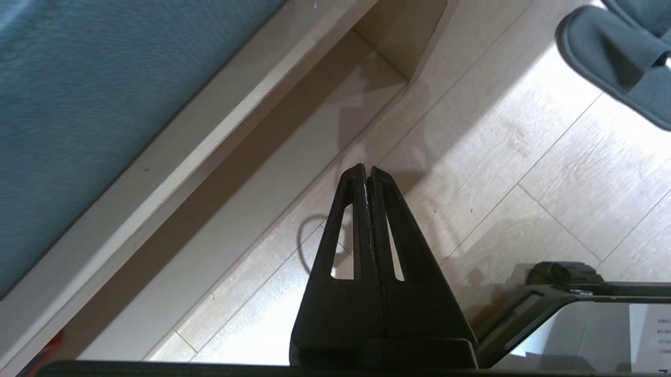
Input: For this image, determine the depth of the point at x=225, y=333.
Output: I'd say 58.7 centimetres.
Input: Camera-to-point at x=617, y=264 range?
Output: The depth is 57.8 centimetres.
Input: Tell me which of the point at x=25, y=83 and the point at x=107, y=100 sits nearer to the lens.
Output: The point at x=25, y=83, it seems.
